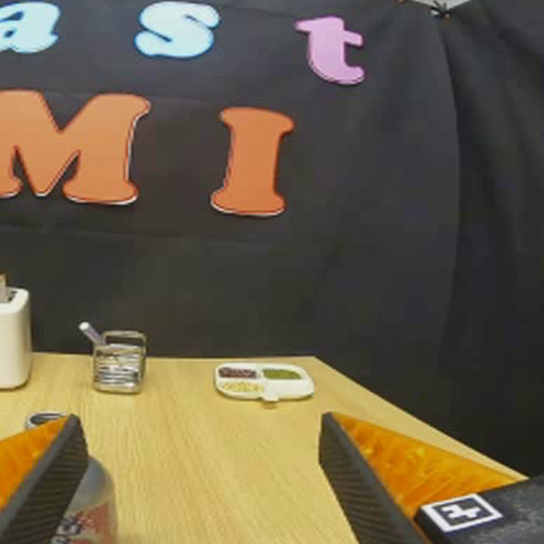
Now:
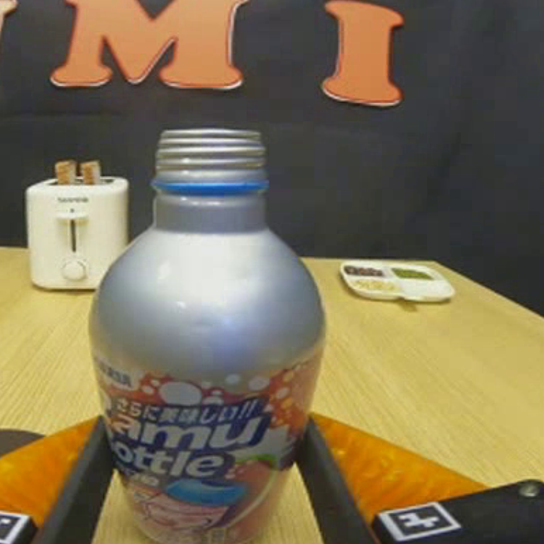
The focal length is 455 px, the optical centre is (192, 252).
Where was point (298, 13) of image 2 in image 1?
[194, 123]
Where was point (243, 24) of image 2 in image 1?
[141, 137]
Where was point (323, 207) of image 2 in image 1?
[204, 318]
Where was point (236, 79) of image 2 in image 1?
[131, 195]
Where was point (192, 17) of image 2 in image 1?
[96, 130]
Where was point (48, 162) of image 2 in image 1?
out of view
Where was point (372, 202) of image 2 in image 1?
[254, 304]
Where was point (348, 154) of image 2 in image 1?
[232, 261]
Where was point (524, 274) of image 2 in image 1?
[412, 359]
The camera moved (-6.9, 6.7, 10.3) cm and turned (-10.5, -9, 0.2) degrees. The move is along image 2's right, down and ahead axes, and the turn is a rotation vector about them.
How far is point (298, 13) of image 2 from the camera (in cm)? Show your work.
Match in image 1: (194, 123)
Lens distortion: too large to triangulate
Depth ≈ 79.0 cm
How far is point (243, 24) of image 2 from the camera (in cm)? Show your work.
Match in image 1: (141, 137)
Lens distortion: too large to triangulate
Depth ≈ 80.5 cm
